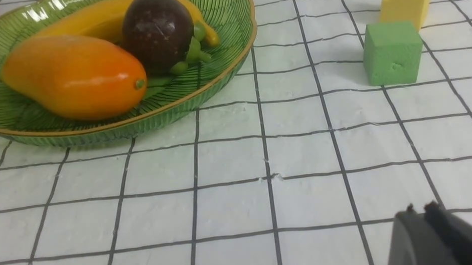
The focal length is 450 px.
Is pulling the orange mango to the left in the photo a way to move it away from the dark mangosteen?
=> Yes
From which side should air be blown at the yellow banana to move it away from the photo's middle, right or left?
=> Right
Which has fewer pixel columns between it and the image's right edge: the dark mangosteen or the orange mango?
=> The dark mangosteen
If the screen darkens row by row starting at the bottom, which of the orange mango or the yellow banana goes dark first?
=> The orange mango
Say someone nudges the yellow banana straight away from the middle of the picture. Would it slide right or left?
=> Left
